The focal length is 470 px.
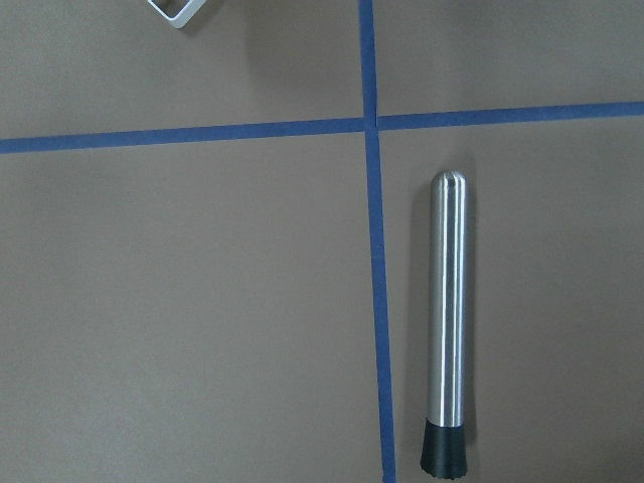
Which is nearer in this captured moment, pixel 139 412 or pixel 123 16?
pixel 123 16

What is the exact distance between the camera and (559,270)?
0.334m

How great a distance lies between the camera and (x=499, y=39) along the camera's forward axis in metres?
0.321

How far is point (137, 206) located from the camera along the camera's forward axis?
0.332 meters

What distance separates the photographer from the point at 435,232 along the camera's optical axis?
1.051 feet

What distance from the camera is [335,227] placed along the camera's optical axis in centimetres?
33.2

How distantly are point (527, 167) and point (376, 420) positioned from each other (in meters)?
0.211

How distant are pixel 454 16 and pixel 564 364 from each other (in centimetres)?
25.9

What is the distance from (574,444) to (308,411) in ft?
0.649

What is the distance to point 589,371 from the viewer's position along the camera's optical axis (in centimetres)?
34.0

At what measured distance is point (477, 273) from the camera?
0.334 m

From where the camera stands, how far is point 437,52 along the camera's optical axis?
1.057 ft

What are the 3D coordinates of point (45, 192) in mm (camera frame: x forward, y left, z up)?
(332, 196, 37)

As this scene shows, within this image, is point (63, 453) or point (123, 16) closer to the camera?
point (123, 16)

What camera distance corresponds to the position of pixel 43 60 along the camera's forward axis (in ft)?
1.062

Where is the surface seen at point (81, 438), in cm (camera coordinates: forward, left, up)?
(34.7, 17.9, -14.4)

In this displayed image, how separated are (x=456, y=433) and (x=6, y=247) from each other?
1.130 ft

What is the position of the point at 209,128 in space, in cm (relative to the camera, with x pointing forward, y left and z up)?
(32.7, 7.9, 8.1)

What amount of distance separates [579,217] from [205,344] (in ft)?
0.924

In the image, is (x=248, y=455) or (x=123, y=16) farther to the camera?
(x=248, y=455)
